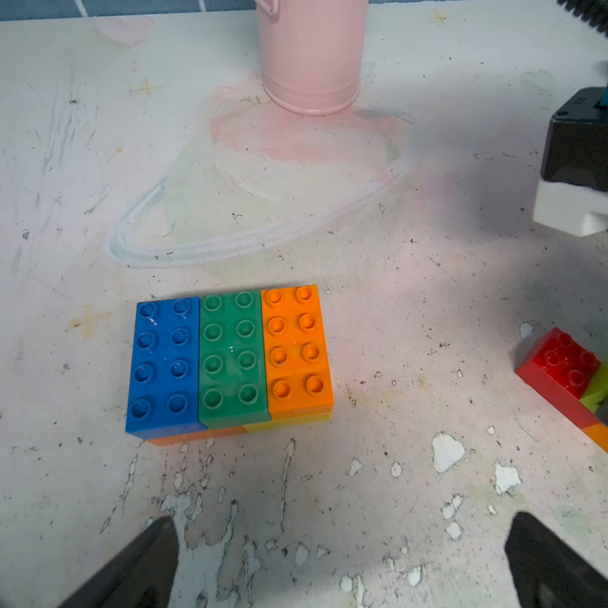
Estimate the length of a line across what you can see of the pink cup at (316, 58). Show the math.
Physical span ≈ 8.5 cm
Edge pixels: (260, 58), (362, 58)
Span in pixels = 362 − 260 = 102 px
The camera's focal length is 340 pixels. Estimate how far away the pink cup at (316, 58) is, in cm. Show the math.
Distance = focal length × physical span / span in pixels = 340 × 8.5 / 102 = 28.3 cm
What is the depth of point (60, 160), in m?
0.267
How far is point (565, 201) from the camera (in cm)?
13.3
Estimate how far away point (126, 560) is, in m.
0.075
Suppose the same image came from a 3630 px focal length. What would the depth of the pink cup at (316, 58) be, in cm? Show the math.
Distance = focal length × physical span / span in pixels = 3630 × 8.5 / 102 = 302.5 cm
